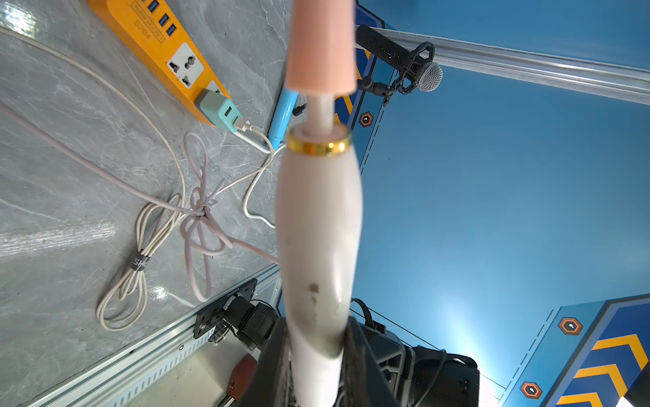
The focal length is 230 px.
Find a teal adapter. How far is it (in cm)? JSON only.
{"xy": [213, 103], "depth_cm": 27.7}
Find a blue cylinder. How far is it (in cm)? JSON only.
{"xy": [283, 103], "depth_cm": 46.5}
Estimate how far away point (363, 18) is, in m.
0.652
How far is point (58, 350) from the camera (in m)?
0.280
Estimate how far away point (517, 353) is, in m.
0.614
